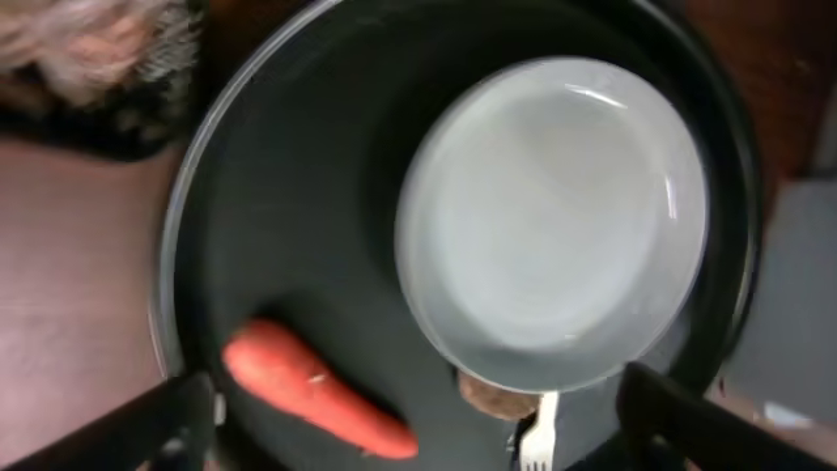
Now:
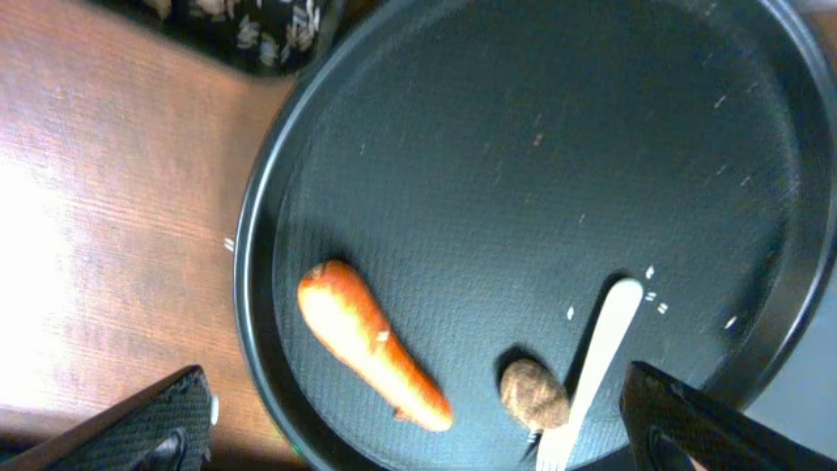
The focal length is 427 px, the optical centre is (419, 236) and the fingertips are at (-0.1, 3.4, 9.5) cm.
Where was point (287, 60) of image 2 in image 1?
[164, 136]
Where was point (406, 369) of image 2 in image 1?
[350, 406]
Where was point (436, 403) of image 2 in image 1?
[393, 432]
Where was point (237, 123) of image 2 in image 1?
[133, 202]
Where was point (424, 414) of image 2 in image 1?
[384, 445]
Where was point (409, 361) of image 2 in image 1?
[356, 397]
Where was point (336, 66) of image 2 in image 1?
[206, 131]
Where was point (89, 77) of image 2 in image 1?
out of view
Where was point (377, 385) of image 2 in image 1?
[328, 426]
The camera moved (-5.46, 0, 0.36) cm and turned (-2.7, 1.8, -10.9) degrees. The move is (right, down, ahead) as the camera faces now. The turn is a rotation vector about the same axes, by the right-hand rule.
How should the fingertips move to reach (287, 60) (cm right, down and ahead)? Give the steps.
In image 1: (164, 136)
Lens distortion: small
Without the rotation = (164, 136) rotated by (2.7, -1.8, 10.9) degrees = (168, 63)
Shift in x = 168 - 287 = -119 px
Pixels from centre = 168 - 419 = -251 px
Depth = (focal length × move right - pixels from centre × move ahead) / shift = (427 × (-5.46) - (-251) × 0.36) / (-119) = (-2331.42 - (-90.36)) / (-119) = -2241.06 / (-119) = 18.8 cm
Right of the camera = (x - centre x) × depth / focal length = (287 - 419) × 18.8 / 427 = -5.8 cm
Down from the camera = (y - centre y) × depth / focal length = (60 - 236) × 18.8 / 427 = -7.7 cm
Offset = (right, down, depth) - fingertips = (-5.8, -7.7, 18.8) - (-0.1, 3.4, 9.5) = (-5.7, -11.1, 9.3) cm
Would closing now pinch that exact spot? no
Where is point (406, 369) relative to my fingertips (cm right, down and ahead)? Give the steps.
In image 1: (350, 406)
Lens distortion: small
Without the rotation = (350, 406) rotated by (2.7, -1.8, 10.9) degrees = (309, 367)
Shift in x = 309 - 406 = -97 px
Pixels from centre = 309 - 419 = -110 px
Depth = (focal length × move right - pixels from centre × move ahead) / shift = (427 × (-5.46) - (-110) × 0.36) / (-97) = (-2331.42 - (-39.6)) / (-97) = -2291.82 / (-97) = 23.6 cm
Right of the camera = (x - centre x) × depth / focal length = (406 - 419) × 23.6 / 427 = -0.7 cm
Down from the camera = (y - centre y) × depth / focal length = (369 - 236) × 23.6 / 427 = 7.4 cm
Offset = (right, down, depth) - fingertips = (-0.7, 7.4, 23.6) - (-0.1, 3.4, 9.5) = (-0.6, 4.0, 14.1) cm
Would closing now pinch that exact spot? no
